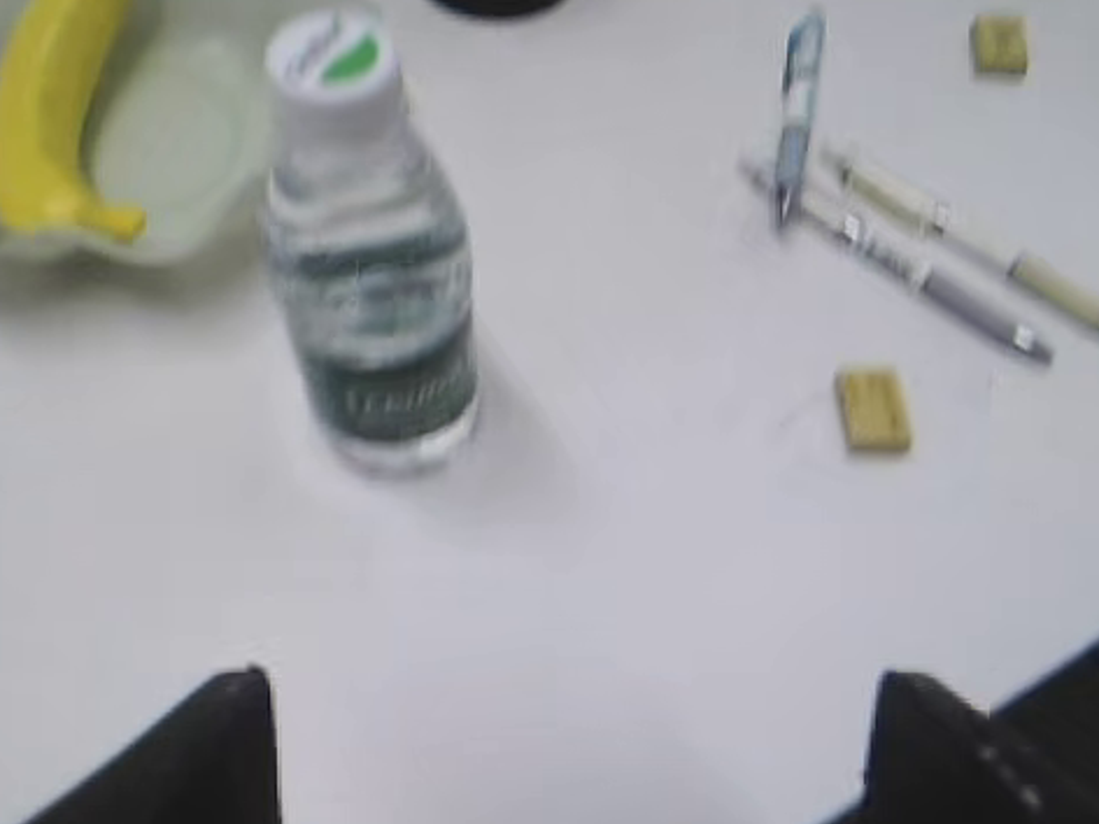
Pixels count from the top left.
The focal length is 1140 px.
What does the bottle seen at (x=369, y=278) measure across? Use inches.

About 2.1 in.

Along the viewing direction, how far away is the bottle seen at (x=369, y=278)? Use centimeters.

About 30.4 cm.

